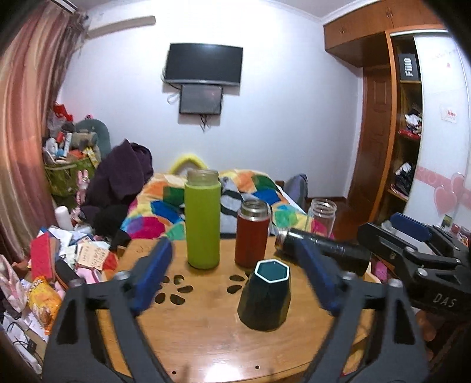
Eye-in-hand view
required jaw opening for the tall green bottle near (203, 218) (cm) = 6.1
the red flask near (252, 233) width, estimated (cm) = 5.9
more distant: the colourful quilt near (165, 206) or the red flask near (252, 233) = colourful quilt
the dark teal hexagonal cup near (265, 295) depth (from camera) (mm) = 187
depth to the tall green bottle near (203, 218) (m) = 0.297
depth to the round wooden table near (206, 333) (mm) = 188
